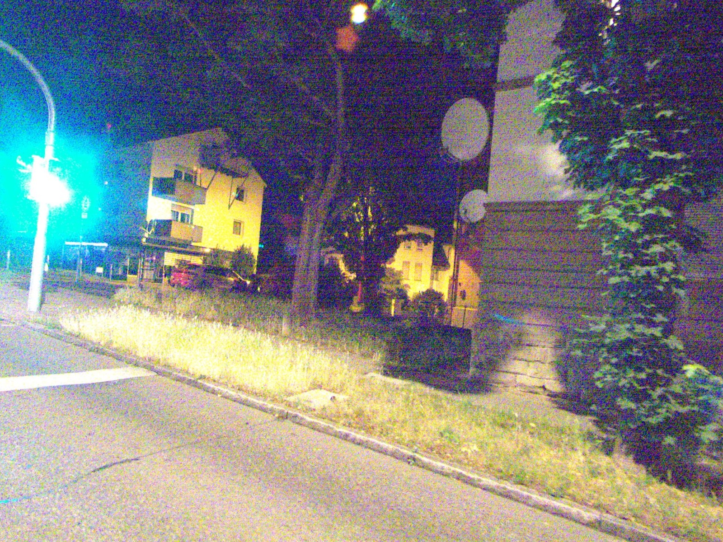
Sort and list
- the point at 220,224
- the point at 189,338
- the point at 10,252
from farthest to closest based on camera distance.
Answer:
the point at 220,224 > the point at 10,252 > the point at 189,338

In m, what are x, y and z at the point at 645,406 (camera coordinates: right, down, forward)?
(2.49, 1.14, 3.94)

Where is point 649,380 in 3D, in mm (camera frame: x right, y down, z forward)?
(2502, 915, 3928)

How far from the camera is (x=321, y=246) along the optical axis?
493 inches

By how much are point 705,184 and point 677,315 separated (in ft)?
3.73

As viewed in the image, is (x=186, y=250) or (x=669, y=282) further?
(x=186, y=250)

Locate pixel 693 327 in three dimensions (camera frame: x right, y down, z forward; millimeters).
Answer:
(4520, 740, 6186)

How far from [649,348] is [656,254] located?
31.4 inches

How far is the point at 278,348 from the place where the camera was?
8576mm

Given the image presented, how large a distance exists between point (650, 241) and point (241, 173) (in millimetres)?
32674

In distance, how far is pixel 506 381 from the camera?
23.7ft

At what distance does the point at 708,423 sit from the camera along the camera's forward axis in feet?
12.2

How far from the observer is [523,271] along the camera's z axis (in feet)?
24.0

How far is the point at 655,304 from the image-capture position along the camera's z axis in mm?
4131

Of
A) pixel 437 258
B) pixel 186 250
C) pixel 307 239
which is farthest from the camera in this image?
pixel 437 258

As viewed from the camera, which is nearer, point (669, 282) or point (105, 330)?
point (669, 282)

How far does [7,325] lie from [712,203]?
10534 millimetres

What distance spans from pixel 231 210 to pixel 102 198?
358 inches

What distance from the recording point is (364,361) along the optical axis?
27.0 ft

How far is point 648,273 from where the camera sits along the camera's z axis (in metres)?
3.87

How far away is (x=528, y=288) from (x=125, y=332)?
661 centimetres

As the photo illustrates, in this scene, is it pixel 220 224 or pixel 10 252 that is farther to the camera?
pixel 220 224

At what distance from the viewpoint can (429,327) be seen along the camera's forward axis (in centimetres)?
1434
